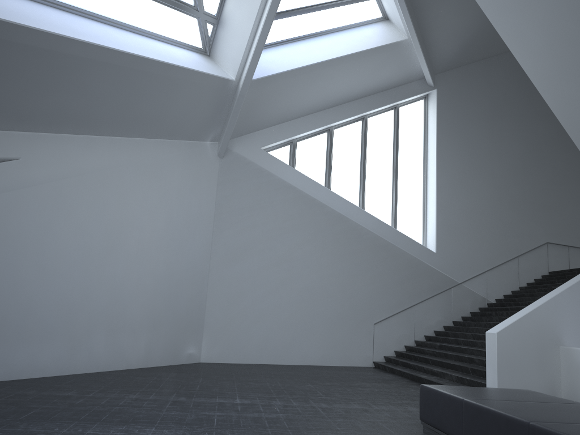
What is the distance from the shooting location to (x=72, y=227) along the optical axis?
30.8 feet

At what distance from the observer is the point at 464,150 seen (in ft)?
58.7

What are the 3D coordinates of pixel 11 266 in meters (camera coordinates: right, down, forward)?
(-4.58, 0.81, 8.26)

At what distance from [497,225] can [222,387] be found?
42.0ft

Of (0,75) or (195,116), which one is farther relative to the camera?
(195,116)

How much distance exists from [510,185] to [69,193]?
15.3 m

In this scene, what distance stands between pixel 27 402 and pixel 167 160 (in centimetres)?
674

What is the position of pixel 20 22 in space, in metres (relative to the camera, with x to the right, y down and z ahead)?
(-3.94, -2.85, 7.35)

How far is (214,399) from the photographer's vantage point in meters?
7.61

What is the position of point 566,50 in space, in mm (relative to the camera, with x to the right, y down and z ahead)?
(5030, -3039, 9150)

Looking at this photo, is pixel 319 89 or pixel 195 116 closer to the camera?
pixel 195 116

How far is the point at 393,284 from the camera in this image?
15814mm

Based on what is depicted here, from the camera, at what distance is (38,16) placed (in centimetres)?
793

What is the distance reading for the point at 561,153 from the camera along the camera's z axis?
19.9m

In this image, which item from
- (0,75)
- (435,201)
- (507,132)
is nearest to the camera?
(0,75)

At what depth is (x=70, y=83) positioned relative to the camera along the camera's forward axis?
8.76 metres

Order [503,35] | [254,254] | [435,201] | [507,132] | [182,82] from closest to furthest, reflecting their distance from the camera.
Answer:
1. [503,35]
2. [182,82]
3. [254,254]
4. [435,201]
5. [507,132]

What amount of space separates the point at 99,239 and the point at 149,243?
1.51 metres

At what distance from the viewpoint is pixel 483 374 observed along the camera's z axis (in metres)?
10.2

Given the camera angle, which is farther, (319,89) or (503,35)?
(319,89)

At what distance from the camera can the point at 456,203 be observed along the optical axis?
57.0ft

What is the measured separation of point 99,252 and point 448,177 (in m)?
12.0

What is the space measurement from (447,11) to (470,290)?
29.5ft
